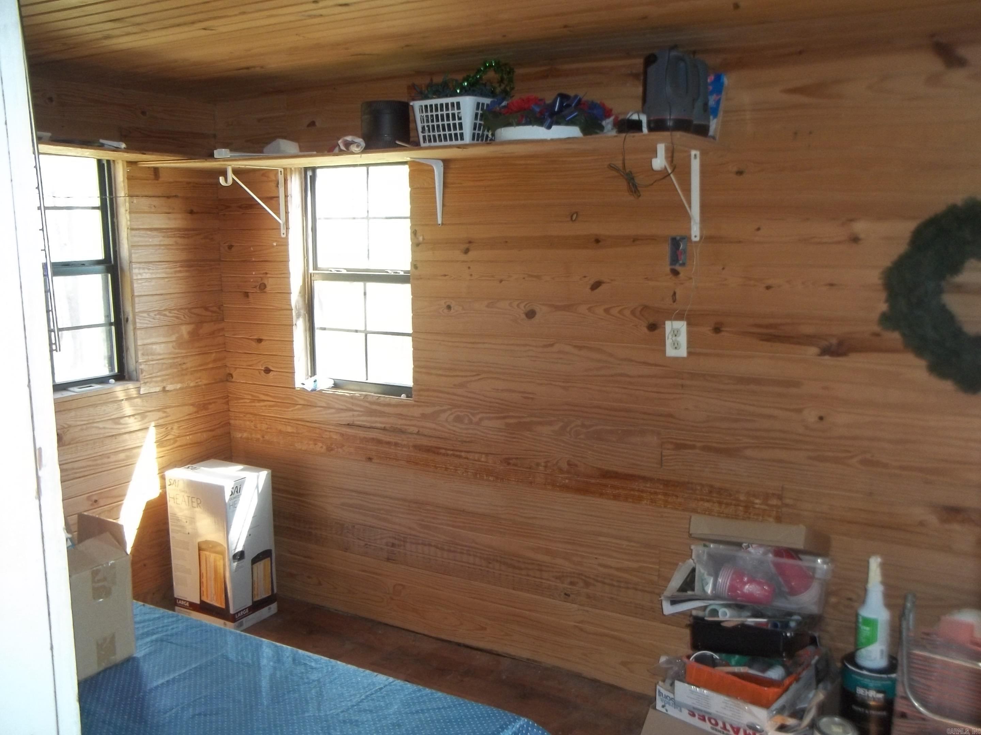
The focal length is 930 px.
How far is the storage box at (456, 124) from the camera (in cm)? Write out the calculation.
Edges: (411, 105), (492, 99)
Actual size ~ 25.7 cm
Size in the image = sqrt((492 - 411)**2 + (105 - 99)**2) = 81 px
Depth = focal length * actual size / size in the image = 930 * 25.7 / 81 = 295.1 cm
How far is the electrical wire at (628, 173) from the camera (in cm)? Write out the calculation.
Edges: (623, 137), (669, 176)
Actual size ~ 16.4 cm
Size in the image = sqrt((669 - 623)**2 + (176 - 137)**2) = 60 px
Depth = focal length * actual size / size in the image = 930 * 16.4 / 60 = 254.2 cm
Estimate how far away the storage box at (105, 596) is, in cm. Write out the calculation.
Edges: (83, 513), (95, 674)
Actual size ~ 32.1 cm
Size in the image = sqrt((95 - 83)**2 + (674 - 513)**2) = 161 px
Depth = focal length * actual size / size in the image = 930 * 32.1 / 161 = 185.4 cm
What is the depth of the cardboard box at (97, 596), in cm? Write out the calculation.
Edges: (83, 513), (94, 674)
Actual size ~ 32.2 cm
Size in the image = sqrt((94 - 83)**2 + (674 - 513)**2) = 161 px
Depth = focal length * actual size / size in the image = 930 * 32.2 / 161 = 186.0 cm
